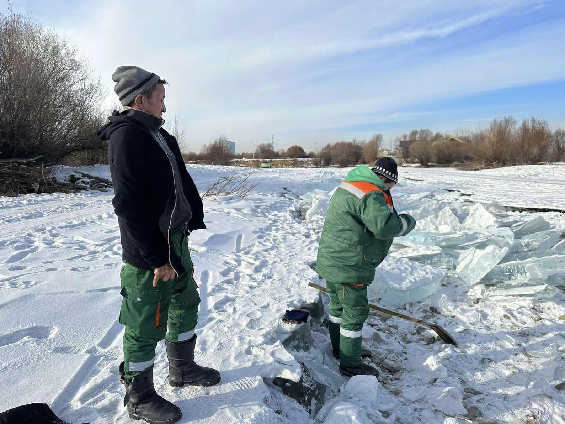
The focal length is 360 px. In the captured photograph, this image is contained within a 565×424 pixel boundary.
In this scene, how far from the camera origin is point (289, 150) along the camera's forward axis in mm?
51562

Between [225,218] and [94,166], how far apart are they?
11496mm

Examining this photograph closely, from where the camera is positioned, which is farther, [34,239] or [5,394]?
[34,239]

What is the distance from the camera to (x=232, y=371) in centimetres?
238

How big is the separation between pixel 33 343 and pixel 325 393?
2.04m

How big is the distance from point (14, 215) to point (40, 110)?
668cm

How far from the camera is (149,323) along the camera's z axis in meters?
1.86

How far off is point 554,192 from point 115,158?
45.5ft

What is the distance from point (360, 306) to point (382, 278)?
1658 mm

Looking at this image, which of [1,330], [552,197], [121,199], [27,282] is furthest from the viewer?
[552,197]

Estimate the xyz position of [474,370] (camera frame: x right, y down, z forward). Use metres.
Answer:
(1.61, 1.33, 3.06)

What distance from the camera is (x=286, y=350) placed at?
2674 mm

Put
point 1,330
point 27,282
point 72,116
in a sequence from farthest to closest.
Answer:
point 72,116 > point 27,282 > point 1,330

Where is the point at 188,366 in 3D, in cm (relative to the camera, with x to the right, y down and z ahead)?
(-56, 92, 219)

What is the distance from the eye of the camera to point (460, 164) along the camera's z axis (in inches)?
1234

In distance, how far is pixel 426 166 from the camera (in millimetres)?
32281

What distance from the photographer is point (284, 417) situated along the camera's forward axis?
6.81 feet

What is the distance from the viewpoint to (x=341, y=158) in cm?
3731

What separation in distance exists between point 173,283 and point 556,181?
18.5 meters

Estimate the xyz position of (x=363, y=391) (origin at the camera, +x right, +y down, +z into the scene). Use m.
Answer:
(0.54, 1.19, 2.43)

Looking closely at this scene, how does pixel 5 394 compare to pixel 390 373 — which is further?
pixel 390 373

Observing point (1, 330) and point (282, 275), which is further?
point (282, 275)

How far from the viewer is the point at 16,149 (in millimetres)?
11727
